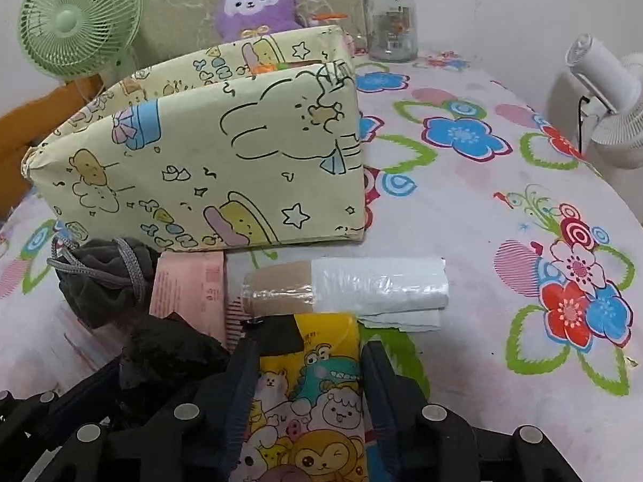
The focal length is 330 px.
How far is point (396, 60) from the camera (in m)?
0.417
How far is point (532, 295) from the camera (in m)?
0.141
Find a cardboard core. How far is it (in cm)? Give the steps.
Pixel: (281, 288)
Opposite edges: (243, 291), (311, 286)
Size in pixels = √((311 - 243)² + (291 - 286)²) = 68 px
Actual size ≈ 3.2 cm
Distance = focal length × actual size / size in pixels = 330 × 3.2 / 68 = 15.5 cm
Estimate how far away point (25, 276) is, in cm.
22.6
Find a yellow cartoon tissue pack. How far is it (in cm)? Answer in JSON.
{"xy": [307, 415], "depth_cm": 10.1}
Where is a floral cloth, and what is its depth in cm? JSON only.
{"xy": [554, 222], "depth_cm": 17.1}
